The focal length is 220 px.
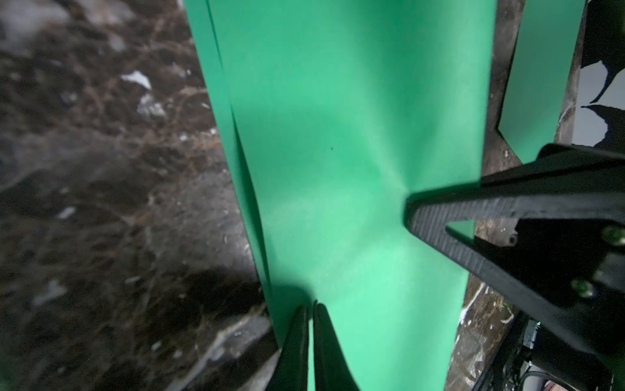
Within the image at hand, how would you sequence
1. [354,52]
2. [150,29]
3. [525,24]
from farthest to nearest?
[525,24] > [354,52] > [150,29]

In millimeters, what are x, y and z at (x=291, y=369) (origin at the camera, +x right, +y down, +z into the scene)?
(-5, 47, 61)

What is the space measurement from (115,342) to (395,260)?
110 mm

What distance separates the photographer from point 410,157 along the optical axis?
9.8 centimetres

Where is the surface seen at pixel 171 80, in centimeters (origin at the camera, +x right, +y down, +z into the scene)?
(-3.8, -2.8, 6.0)

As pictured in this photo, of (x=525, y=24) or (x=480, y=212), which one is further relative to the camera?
(x=525, y=24)

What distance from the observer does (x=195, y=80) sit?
0.207 ft

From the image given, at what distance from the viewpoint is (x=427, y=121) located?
9.5 cm

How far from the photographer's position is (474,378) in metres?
0.243

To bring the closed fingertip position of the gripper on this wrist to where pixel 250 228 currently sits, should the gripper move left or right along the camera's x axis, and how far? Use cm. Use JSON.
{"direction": "left", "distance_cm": 2.0}

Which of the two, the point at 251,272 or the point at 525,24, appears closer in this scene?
the point at 251,272

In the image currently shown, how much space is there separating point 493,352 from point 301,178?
35.2 centimetres

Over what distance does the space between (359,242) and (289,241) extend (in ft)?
0.113

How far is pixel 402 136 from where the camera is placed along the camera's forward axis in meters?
0.093

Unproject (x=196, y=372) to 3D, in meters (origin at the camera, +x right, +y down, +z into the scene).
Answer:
(-0.037, 0.057, 0.074)

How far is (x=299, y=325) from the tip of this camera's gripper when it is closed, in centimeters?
1.8

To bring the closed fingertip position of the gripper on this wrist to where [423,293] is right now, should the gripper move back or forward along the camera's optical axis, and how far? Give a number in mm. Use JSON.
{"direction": "forward", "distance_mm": 29}

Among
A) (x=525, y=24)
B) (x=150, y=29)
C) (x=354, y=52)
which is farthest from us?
(x=525, y=24)

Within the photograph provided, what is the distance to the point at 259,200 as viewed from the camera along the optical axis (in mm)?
76

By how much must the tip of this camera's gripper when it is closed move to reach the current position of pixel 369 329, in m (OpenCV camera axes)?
(0.032, 0.016, 0.015)

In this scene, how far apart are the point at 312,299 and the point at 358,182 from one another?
0.163 feet

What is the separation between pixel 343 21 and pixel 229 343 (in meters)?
0.112

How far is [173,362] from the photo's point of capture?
0.069 meters

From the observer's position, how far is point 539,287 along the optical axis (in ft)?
0.268

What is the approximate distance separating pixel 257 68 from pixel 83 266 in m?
0.069

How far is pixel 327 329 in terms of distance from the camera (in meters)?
0.076
